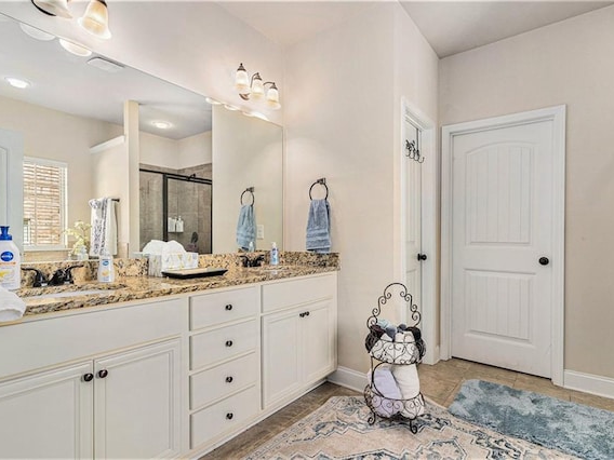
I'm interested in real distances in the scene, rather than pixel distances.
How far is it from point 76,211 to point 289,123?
1710mm

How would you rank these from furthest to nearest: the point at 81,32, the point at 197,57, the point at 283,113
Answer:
the point at 283,113 > the point at 197,57 > the point at 81,32

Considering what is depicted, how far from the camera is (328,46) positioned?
2.67m

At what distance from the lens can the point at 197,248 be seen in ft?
7.64

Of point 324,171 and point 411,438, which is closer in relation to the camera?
point 411,438

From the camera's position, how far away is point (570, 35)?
2475 mm

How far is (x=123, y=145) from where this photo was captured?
1.99 meters

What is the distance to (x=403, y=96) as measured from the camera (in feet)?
8.05

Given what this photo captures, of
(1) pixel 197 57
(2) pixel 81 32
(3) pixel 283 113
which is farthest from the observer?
(3) pixel 283 113

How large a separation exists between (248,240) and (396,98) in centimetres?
147

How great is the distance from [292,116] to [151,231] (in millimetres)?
1486

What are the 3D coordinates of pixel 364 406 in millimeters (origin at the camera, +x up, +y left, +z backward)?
(-1131, -371, -2202)

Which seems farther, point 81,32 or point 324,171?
point 324,171

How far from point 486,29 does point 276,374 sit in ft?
9.63

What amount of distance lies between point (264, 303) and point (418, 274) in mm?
1551

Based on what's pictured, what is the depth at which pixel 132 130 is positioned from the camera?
2031 millimetres

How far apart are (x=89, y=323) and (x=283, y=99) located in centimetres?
226

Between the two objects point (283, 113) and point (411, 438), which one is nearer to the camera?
point (411, 438)

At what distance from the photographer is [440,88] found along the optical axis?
10.1 ft

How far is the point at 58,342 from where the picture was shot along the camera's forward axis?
1249 millimetres

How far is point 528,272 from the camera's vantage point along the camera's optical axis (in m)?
2.70

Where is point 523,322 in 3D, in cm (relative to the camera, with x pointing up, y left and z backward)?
(-74, -174, -272)

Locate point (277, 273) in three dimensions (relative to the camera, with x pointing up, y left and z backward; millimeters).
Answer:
(-271, 183, -2146)
